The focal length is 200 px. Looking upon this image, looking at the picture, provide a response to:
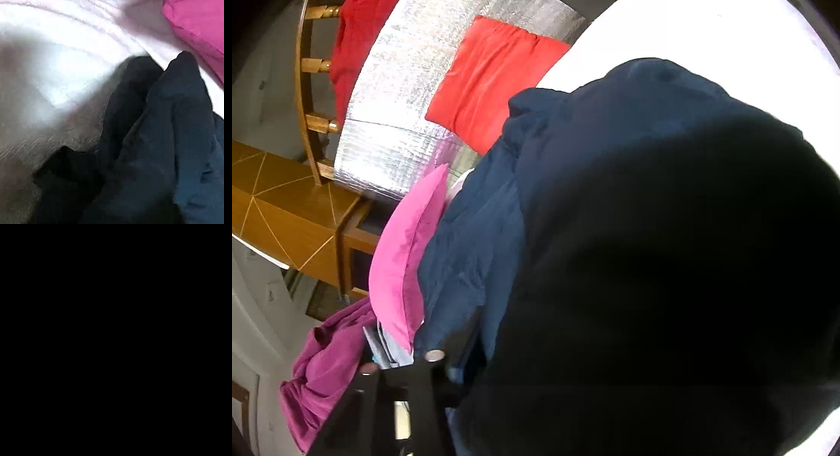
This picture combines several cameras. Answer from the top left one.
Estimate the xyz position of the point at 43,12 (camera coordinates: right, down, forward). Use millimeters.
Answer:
(-72, -108, 177)

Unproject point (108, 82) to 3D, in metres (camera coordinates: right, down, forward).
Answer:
(-0.004, -0.032, 0.208)

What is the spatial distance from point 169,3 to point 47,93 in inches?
8.11

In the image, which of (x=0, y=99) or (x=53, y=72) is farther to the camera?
(x=53, y=72)

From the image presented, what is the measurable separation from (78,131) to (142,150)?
0.215 feet

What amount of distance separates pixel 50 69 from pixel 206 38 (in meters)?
0.232

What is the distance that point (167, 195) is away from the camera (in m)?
0.094

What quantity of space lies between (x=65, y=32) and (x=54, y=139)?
119mm

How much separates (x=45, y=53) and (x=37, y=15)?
5.0 centimetres

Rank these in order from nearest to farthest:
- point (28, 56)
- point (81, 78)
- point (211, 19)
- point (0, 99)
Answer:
point (0, 99) < point (28, 56) < point (81, 78) < point (211, 19)

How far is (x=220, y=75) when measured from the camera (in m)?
0.362

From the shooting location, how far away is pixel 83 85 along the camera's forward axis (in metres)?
0.181

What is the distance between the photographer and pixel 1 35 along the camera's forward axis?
14.0 cm

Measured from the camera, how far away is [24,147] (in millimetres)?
117

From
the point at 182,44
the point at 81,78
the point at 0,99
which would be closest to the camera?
the point at 0,99

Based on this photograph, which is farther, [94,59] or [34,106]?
[94,59]

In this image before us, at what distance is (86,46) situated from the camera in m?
0.207

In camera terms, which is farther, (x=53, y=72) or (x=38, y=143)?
(x=53, y=72)

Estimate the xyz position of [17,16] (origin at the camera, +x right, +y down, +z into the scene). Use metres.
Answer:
(-0.090, -0.097, 0.156)

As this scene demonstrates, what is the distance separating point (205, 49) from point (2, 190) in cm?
34.5

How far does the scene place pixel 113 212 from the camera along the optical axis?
0.264 ft

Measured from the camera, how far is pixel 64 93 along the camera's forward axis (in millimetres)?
162

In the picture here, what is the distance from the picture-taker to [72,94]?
16.7cm
